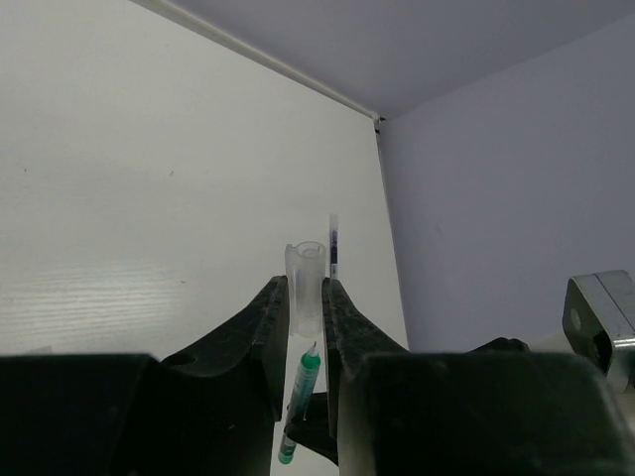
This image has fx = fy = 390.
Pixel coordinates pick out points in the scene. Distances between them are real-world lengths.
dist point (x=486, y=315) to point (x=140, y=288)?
57.7 cm
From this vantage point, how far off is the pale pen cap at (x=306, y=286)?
15.1 cm
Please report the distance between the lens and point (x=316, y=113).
65.0 cm
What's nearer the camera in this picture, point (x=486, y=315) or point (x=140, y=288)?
Point (x=140, y=288)
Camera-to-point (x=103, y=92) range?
37.8 cm
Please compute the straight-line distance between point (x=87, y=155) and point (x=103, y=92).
7.1 cm
